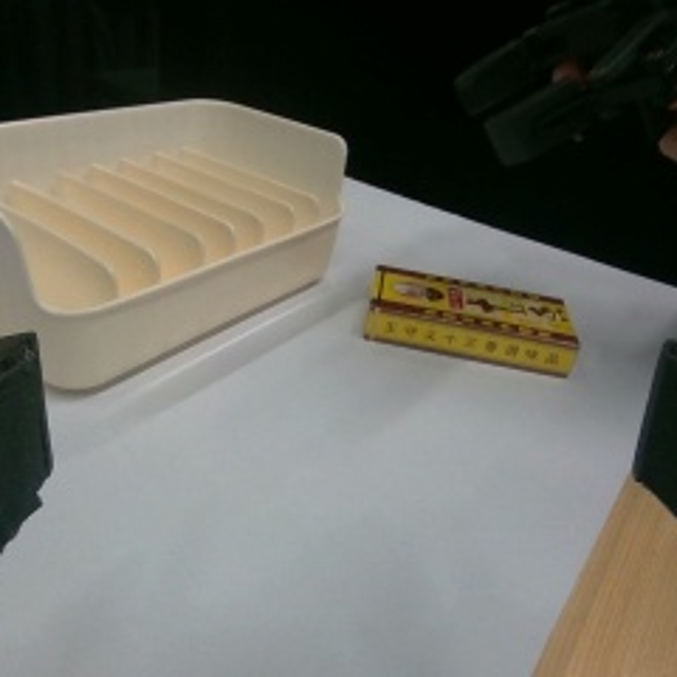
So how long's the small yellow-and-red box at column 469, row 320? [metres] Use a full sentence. The longest visible dimension of the small yellow-and-red box at column 469, row 320 is 0.118 m.
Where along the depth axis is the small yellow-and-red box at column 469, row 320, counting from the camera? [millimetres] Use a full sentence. Looking through the camera, the small yellow-and-red box at column 469, row 320 is about 353 mm away.
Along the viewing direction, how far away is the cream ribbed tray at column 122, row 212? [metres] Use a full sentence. The camera sees the cream ribbed tray at column 122, row 212 at a depth of 0.340 m.
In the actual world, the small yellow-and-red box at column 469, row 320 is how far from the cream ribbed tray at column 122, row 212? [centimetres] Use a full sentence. The real-world distance between the small yellow-and-red box at column 469, row 320 and the cream ribbed tray at column 122, row 212 is approximately 20.6 cm.
